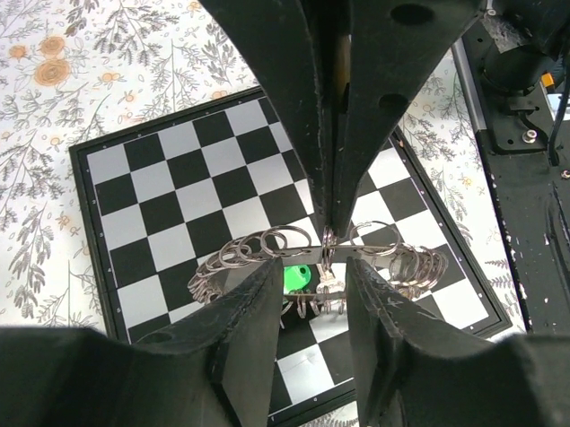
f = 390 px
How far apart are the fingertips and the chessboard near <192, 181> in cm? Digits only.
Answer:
25.4
